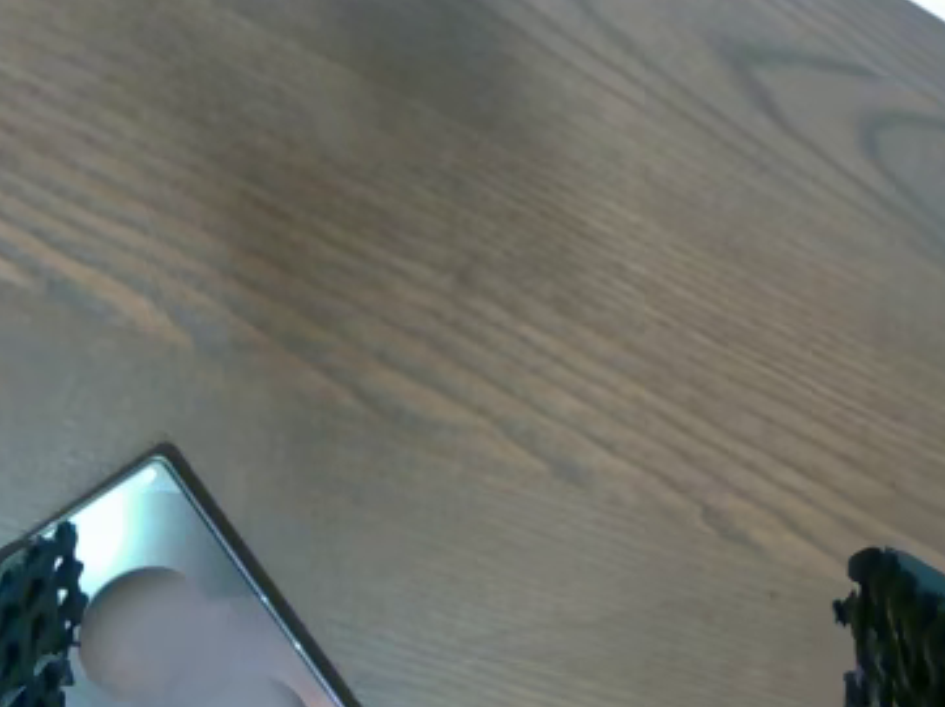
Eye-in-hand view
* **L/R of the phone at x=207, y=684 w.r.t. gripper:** left
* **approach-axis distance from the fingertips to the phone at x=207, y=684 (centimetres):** 14
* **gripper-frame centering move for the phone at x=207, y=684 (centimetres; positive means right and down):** -10, 19
